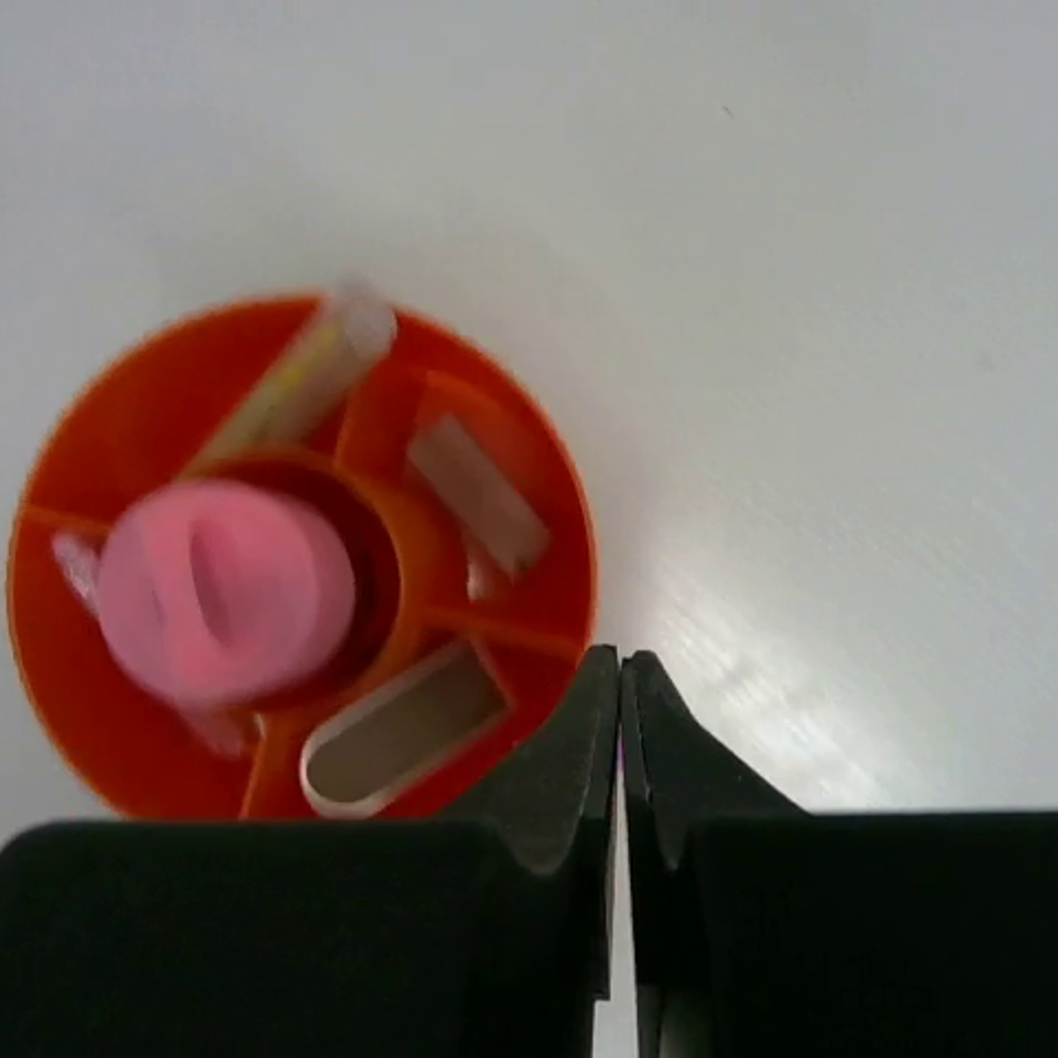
The real width of the pink cap at (223, 585) is roughly 4.6 cm.
Along the camera's viewing axis, the pink cap at (223, 585) is 16.0 cm out.
